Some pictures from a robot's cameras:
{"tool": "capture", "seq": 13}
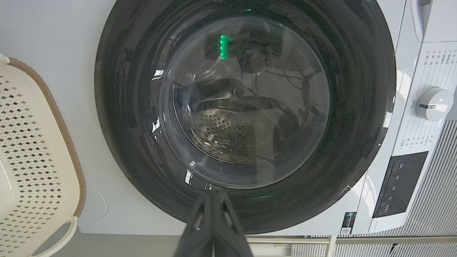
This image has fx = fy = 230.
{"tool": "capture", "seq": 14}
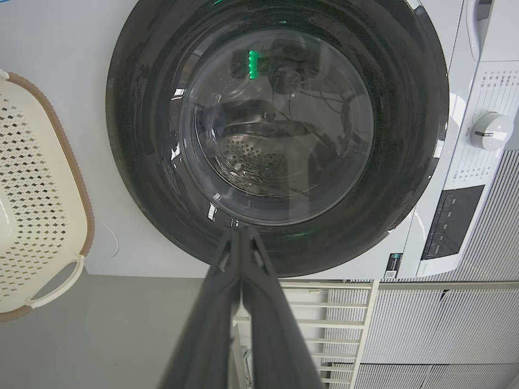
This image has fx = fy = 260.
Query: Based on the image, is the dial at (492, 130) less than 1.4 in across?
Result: No
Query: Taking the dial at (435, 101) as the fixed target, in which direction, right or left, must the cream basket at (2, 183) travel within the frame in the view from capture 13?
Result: right
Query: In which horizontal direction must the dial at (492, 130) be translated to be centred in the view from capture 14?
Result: left
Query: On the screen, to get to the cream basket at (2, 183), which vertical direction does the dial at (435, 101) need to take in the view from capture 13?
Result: down
